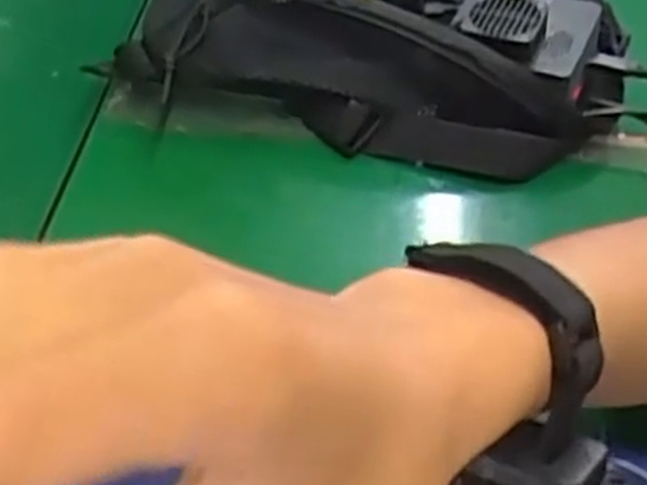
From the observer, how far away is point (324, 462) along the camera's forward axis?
16.9 cm

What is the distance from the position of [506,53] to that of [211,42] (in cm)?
16.2

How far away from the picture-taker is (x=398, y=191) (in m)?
0.51

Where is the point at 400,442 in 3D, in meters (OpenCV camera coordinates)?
(0.015, 0.038, 0.189)

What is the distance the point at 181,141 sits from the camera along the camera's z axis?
1.742ft

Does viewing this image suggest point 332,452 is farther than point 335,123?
No

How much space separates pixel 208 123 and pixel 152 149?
0.111 ft

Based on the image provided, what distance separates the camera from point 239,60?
0.53 meters

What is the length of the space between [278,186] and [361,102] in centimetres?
6.6

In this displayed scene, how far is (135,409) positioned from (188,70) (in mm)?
407

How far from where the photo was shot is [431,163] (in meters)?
0.52

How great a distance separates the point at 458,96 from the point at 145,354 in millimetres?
386

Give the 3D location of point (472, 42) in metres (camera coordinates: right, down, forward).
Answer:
(0.079, -0.106, 0.496)

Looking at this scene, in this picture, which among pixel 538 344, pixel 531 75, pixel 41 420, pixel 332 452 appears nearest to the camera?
pixel 41 420

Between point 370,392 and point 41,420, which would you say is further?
point 370,392

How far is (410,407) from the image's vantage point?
190 mm

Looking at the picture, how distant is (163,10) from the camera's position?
1.783 ft

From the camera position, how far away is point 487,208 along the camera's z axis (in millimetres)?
498

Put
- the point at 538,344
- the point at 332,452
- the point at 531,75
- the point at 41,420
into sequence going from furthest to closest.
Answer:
1. the point at 531,75
2. the point at 538,344
3. the point at 332,452
4. the point at 41,420

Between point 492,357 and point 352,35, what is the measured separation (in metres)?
0.32

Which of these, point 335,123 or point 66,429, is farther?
point 335,123

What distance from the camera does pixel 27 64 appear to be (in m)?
0.57

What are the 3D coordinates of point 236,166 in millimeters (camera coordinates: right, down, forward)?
(-48, -42, 523)
